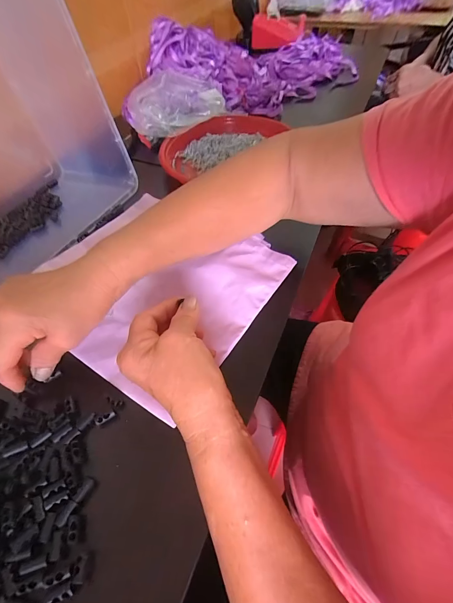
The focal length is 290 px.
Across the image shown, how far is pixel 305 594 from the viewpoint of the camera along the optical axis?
0.160 metres

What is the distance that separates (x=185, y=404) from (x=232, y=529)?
0.083 m

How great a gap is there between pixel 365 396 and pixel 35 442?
289mm

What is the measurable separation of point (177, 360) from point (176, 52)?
0.776 meters

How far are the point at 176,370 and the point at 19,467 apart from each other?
16.2cm

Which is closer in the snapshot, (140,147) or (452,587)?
(452,587)

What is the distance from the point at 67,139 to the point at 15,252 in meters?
0.214

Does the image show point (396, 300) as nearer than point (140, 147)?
Yes

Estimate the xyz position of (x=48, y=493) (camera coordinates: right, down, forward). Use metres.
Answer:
(-0.142, 0.154, 0.211)

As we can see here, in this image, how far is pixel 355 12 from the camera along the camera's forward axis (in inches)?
50.52

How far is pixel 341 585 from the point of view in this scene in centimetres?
28.6

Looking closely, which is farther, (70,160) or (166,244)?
(70,160)

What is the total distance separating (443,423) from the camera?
0.602 feet

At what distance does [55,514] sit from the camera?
202mm

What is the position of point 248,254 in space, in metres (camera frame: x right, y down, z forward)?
(0.027, -0.057, 0.366)

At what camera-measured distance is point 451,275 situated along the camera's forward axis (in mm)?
205

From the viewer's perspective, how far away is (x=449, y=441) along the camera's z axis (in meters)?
0.175

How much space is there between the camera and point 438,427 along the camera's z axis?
184 mm

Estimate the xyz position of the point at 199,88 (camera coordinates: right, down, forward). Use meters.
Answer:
(-0.052, -0.393, 0.574)

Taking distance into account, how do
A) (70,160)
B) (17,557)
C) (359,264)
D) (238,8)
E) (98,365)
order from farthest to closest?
(238,8), (359,264), (70,160), (98,365), (17,557)

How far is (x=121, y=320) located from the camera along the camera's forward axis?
0.323 m

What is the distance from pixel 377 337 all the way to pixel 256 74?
64.3 centimetres

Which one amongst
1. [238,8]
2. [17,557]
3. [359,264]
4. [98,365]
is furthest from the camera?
[238,8]
